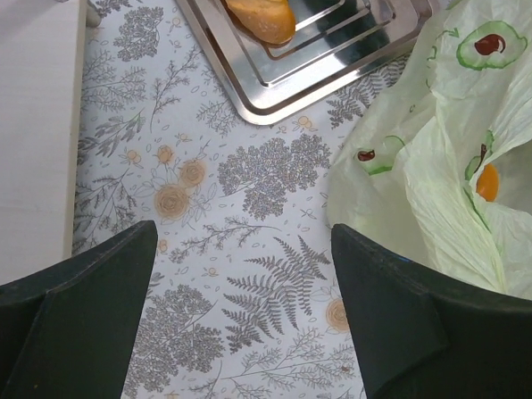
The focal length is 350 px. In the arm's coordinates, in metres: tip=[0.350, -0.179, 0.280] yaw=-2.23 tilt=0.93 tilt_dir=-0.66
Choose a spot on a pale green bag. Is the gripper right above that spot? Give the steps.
Pale green bag: at (460, 113)
Where the gripper would land: (243, 214)
Offset right in the picture ≈ 0.167 m
Offset up in the picture ≈ 0.082 m
Picture right, in the arm's axes = (cos(yaw), sin(yaw)) = (cos(-2.23), sin(-2.23)) = (-0.612, -0.790)
Picture up, in the arm's axes = (-sin(yaw), cos(yaw)) = (0.790, -0.612)
Move = offset right × picture right + offset up × picture up = 0.167 × (-0.612, -0.790) + 0.082 × (0.790, -0.612) = (-0.037, -0.182) m
Goal = tip + move = (0.350, -0.179) + (-0.037, -0.182) = (0.313, -0.361) m
Distance to move = √((-0.037)² + (-0.182)²) = 0.186 m
Lined up (within 0.02 m)? 0.186 ≥ 0.02, so no
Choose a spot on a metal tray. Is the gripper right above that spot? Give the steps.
Metal tray: at (361, 19)
Where the gripper would land: (243, 214)
Offset right in the picture ≈ 0.133 m
Offset up in the picture ≈ 0.226 m
Picture right, in the arm's axes = (cos(yaw), sin(yaw)) = (cos(-2.23), sin(-2.23)) = (-0.612, -0.790)
Picture up, in the arm's axes = (-sin(yaw), cos(yaw)) = (0.790, -0.612)
Move = offset right × picture right + offset up × picture up = 0.133 × (-0.612, -0.790) + 0.226 × (0.790, -0.612) = (0.097, -0.243) m
Goal = tip + move = (0.350, -0.179) + (0.097, -0.243) = (0.447, -0.422) m
Distance to move = √(0.097² + (-0.243)²) = 0.262 m
Lined up (within 0.02 m)? 0.262 ≥ 0.02, so no
